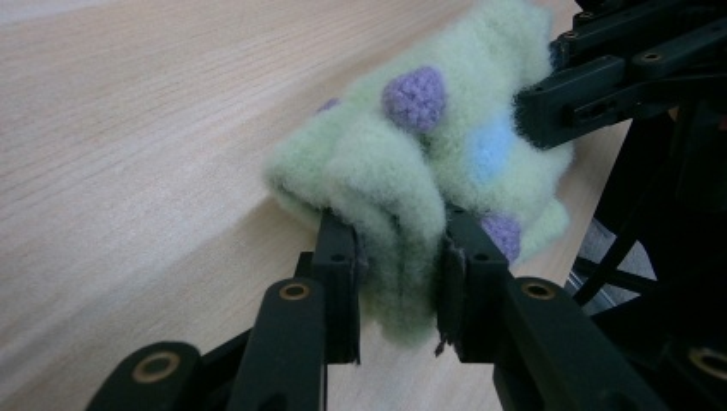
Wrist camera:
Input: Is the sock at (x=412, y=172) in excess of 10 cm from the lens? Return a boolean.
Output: False
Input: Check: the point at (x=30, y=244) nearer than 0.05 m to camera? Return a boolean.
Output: False
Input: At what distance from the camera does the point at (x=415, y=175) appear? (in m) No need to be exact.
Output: Close to 0.08 m.
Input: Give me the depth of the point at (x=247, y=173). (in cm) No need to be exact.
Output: Roughly 12 cm from the viewpoint.
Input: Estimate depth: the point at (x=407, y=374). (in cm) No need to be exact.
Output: I'd estimate 12 cm.
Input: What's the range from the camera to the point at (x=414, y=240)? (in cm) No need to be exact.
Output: Close to 8 cm.
